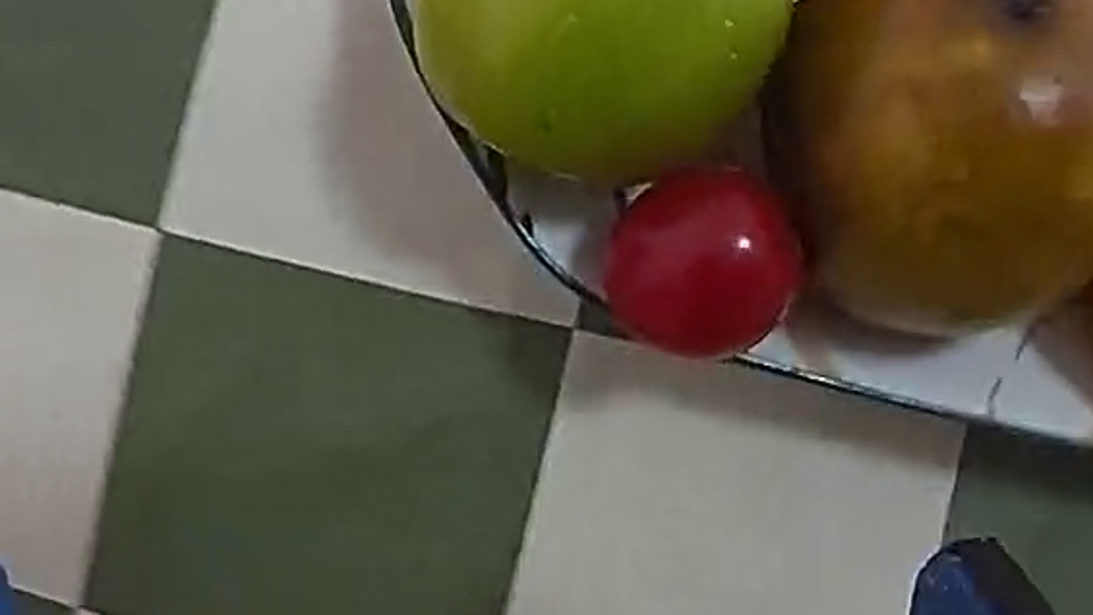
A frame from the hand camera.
the dark red fruit near (699, 254) width estimate: 2.9 centimeters
depth of the dark red fruit near (699, 254): 16.9 centimeters
